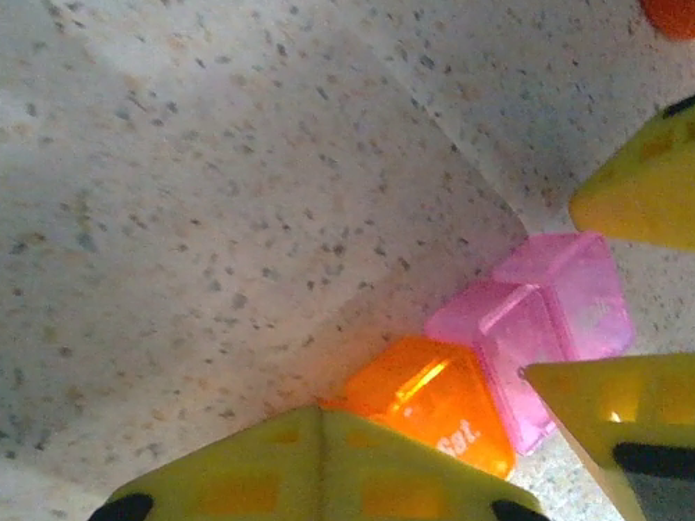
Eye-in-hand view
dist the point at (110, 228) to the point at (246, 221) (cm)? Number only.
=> 3.0
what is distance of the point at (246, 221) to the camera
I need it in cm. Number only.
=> 12.4
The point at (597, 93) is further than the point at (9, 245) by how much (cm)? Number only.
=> 9.1
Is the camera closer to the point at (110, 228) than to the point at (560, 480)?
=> yes
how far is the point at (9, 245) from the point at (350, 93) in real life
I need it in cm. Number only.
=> 8.6
